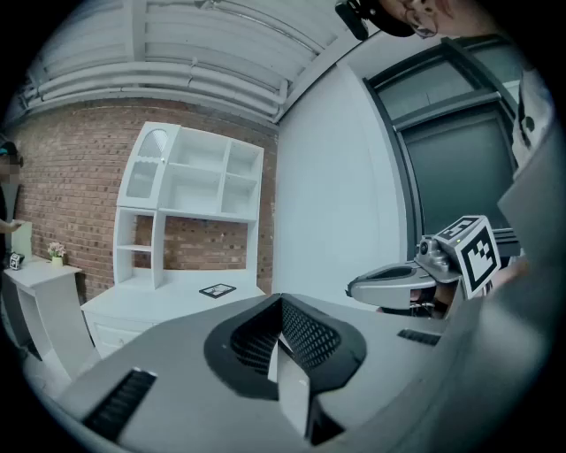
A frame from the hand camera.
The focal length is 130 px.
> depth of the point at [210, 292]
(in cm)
75.6 cm
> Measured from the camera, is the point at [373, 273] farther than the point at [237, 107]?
no
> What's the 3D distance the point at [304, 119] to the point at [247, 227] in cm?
130.0 cm
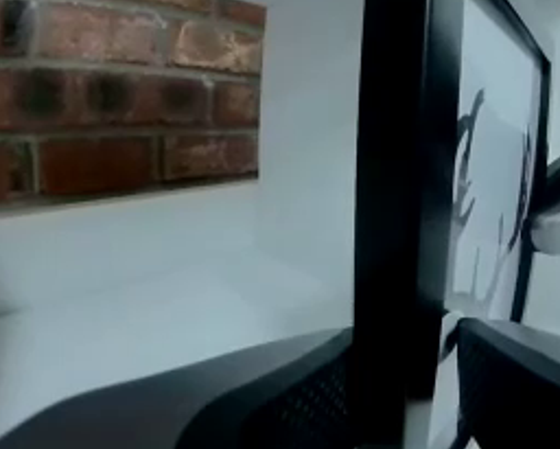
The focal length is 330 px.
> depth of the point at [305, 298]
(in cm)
27.7 cm
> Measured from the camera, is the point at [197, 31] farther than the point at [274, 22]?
yes
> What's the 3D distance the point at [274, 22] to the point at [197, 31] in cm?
11.4 cm
